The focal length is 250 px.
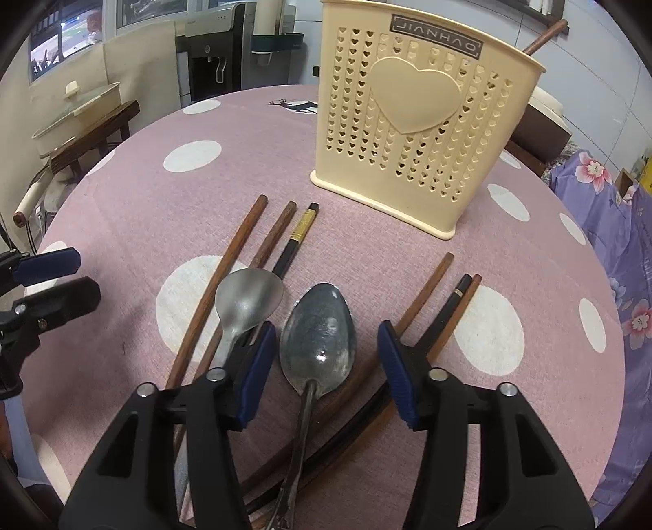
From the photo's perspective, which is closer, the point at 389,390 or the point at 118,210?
the point at 389,390

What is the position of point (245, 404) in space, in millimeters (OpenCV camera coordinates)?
(-26, 45, 69)

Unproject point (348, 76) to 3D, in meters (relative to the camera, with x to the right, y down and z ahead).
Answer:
(0.014, -0.119, 0.127)

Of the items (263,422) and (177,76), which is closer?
(263,422)

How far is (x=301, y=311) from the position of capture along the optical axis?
119mm

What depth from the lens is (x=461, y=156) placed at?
134mm

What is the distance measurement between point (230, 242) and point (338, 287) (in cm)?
7.9

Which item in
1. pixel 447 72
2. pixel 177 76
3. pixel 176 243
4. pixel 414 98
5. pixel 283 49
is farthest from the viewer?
pixel 177 76

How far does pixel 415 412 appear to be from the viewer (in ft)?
0.212

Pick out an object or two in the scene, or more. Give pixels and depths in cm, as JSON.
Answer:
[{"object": "cream perforated basket", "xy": [412, 118], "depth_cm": 13.1}, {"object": "darker spoon", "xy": [318, 338], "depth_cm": 11.1}]

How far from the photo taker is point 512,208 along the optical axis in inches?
9.52

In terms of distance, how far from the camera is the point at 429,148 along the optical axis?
14.2cm

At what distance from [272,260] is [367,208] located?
9.0cm

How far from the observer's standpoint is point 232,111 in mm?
314

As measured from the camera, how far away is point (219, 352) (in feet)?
0.381

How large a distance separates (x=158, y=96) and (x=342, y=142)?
100.4cm

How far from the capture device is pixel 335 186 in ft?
0.665

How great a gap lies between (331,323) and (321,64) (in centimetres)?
16.2
